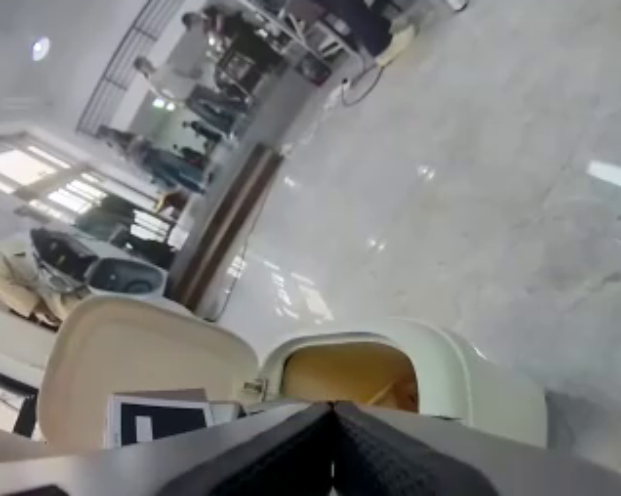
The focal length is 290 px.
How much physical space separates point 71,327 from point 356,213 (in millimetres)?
947

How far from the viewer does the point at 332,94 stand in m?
1.994

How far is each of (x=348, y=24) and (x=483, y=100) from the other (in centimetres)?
101.3

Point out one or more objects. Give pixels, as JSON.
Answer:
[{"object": "bin", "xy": [473, 375]}]

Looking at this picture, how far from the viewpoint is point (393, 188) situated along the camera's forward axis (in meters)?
0.959

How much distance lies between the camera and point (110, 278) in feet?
5.355

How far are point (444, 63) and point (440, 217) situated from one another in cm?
75.9

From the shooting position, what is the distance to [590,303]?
36.0 cm

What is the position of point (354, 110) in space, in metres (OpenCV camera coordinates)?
(0.235, -0.762, 1.545)

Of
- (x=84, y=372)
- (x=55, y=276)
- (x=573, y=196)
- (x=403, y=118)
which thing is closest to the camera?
(x=84, y=372)

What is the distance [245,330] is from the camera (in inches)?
57.76

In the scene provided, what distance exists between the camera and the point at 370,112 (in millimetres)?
1378

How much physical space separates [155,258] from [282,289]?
2994 millimetres

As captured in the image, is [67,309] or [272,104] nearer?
[67,309]

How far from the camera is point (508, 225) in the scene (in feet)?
1.819

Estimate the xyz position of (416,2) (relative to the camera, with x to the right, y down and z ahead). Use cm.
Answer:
(67.3, -163.3, 157.5)

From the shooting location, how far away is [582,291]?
0.378m

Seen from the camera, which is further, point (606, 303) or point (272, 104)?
point (272, 104)
